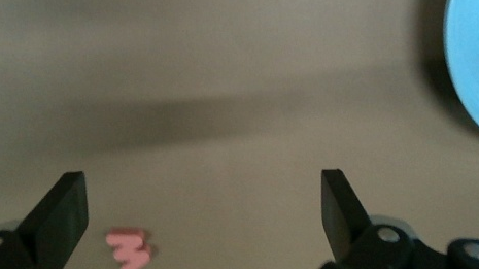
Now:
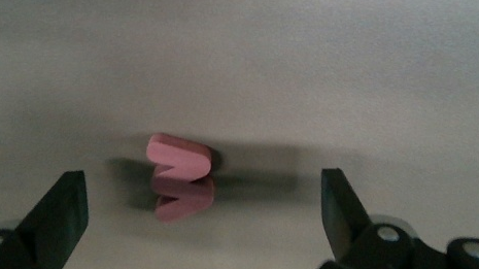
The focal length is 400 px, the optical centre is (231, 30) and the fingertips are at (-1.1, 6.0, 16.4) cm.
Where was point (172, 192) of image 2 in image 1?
[125, 258]
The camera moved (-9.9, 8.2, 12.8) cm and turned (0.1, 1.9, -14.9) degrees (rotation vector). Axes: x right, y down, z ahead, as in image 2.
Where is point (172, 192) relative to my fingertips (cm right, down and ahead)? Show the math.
Match in image 1: (125, 258)
Lens distortion: small
Corrected for the turn = (125, 258) rotated by (-0.1, -1.9, 14.9) degrees = (55, 225)
Shift in x = 55 − 172 = -117 px
Pixels from centre = 55 − 231 = -176 px
Depth = (focal length × move right − pixels from centre × move ahead) ÷ shift = (400 × (-9.9) − (-176) × 12.8) ÷ (-117) = (-3960 − (-2252.8)) ÷ (-117) = -1707.2 ÷ (-117) = 14.6 cm
Right of the camera = (x − centre x) × depth ÷ focal length = (172 − 231) × 14.6 ÷ 400 = -2.2 cm
Down from the camera = (y − centre y) × depth ÷ focal length = (192 − 30) × 14.6 ÷ 400 = 5.9 cm
From the fingertips = (right, down, depth) − fingertips = (-2.2, 5.9, 14.6) − (-1.1, 6.0, 16.4) = (-1.1, -0.1, -1.8) cm
Between the fingers? yes
